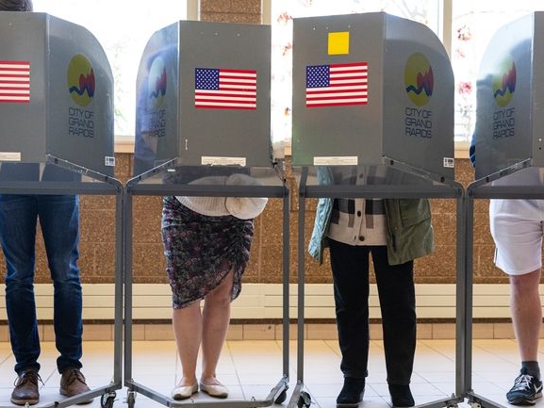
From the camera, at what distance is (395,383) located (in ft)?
8.28

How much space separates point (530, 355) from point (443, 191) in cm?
74

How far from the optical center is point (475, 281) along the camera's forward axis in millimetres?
4113

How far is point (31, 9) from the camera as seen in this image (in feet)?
8.83

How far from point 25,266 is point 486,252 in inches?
98.3

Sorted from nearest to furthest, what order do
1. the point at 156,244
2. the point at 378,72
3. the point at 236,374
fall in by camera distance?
the point at 378,72 → the point at 236,374 → the point at 156,244

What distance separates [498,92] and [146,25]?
7.72ft

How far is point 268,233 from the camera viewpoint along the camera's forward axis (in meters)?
4.07

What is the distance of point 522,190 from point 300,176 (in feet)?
2.29

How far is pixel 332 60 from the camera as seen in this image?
226cm

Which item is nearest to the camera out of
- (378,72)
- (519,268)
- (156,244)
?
(378,72)

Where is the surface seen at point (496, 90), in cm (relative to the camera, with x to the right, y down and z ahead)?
(71, -36, 237)

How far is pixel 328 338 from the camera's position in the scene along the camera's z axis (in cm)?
408

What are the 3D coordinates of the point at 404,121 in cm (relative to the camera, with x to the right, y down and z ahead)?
(40, -25, 227)

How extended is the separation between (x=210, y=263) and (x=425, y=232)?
2.44 ft

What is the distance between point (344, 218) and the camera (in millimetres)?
2556

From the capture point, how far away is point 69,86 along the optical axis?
237 centimetres

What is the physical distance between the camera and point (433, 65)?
2.35m

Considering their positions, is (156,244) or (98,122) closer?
(98,122)

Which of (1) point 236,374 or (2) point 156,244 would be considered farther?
(2) point 156,244

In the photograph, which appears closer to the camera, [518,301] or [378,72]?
[378,72]

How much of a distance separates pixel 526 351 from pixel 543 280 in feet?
5.25

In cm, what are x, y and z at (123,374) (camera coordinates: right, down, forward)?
(-53, 61, 273)
